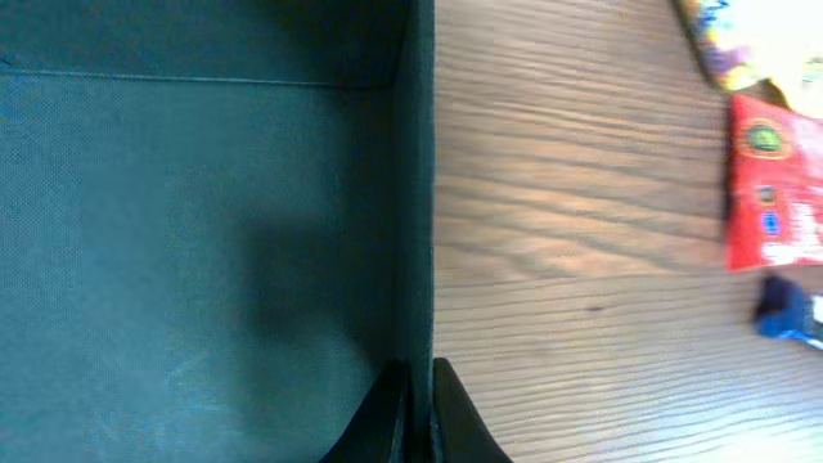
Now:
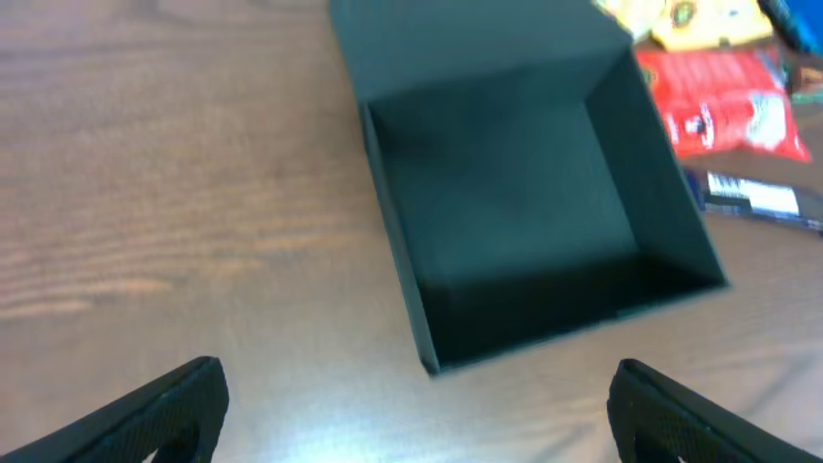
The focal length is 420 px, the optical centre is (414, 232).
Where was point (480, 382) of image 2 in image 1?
out of view
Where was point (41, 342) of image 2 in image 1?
out of view
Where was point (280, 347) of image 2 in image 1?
out of view
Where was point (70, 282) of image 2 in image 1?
out of view
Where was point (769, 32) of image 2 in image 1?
out of view
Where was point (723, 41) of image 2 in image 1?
out of view
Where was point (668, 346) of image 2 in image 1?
out of view
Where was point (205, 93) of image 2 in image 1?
out of view
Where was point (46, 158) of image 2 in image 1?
out of view
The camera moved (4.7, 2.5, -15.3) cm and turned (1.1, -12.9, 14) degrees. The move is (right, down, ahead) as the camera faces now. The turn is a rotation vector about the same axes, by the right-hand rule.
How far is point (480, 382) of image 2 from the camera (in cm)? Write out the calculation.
In image 1: out of view, so can't triangulate
Depth ≈ 31.8 cm
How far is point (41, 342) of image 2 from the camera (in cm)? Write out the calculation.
In image 1: out of view, so can't triangulate
Depth ≈ 30.8 cm
